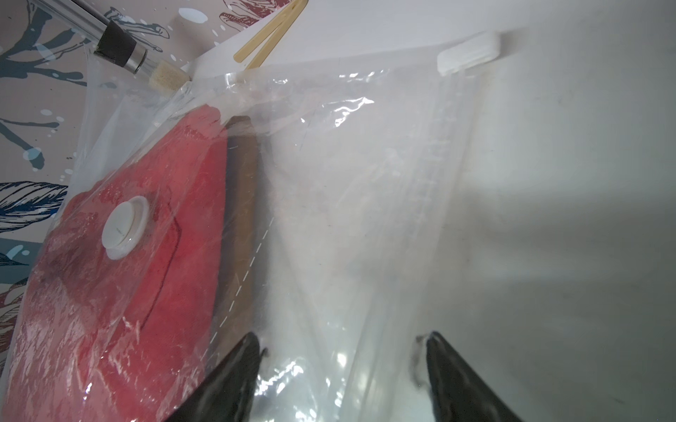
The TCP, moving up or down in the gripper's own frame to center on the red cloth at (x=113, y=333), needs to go 2.4 inches down.
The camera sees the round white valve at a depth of 7.9 inches.
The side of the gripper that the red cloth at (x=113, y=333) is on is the left.
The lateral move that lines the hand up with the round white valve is 7.1 inches to the left.
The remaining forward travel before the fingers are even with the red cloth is 1.9 inches.
